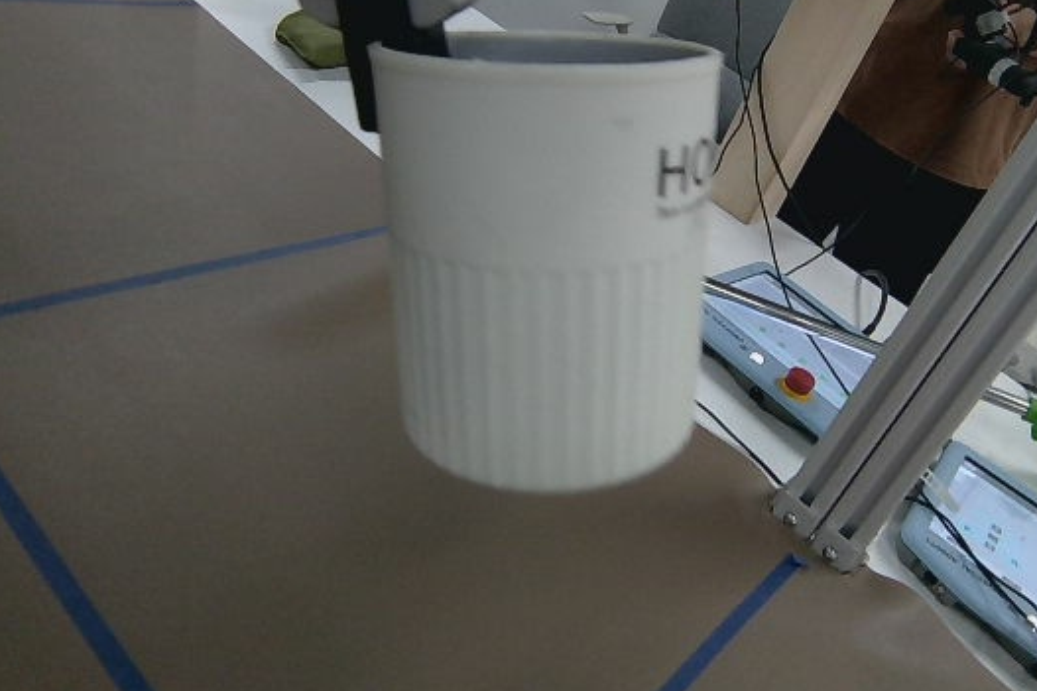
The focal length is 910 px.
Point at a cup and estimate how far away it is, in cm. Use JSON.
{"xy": [549, 158], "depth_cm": 22.8}
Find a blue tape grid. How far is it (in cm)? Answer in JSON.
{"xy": [677, 686], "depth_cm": 48.0}
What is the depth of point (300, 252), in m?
0.665
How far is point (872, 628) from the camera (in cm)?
57.1
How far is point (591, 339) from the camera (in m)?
0.246
